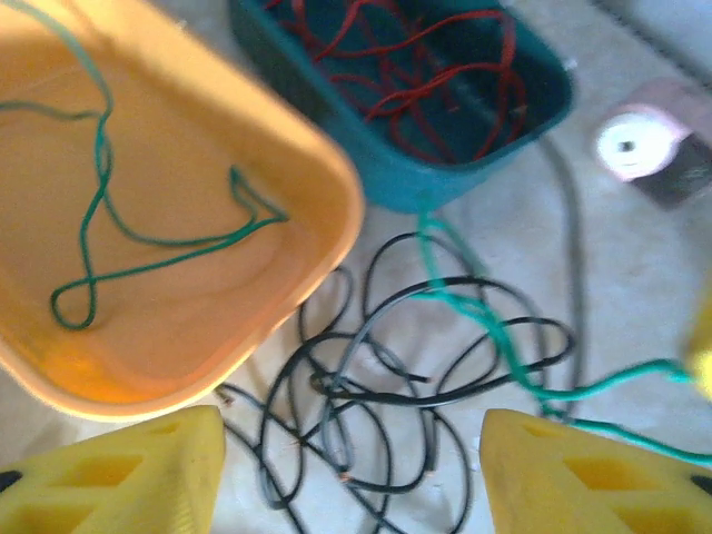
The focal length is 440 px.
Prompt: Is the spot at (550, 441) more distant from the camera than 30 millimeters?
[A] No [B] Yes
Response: B

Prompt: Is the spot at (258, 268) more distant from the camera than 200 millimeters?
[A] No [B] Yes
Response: B

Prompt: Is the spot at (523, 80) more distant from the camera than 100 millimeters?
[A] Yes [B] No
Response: A

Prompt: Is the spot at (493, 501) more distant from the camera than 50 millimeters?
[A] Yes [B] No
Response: A

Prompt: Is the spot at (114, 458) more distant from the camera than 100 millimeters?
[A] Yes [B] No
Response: B

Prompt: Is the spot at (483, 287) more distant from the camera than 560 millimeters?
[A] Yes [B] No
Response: B

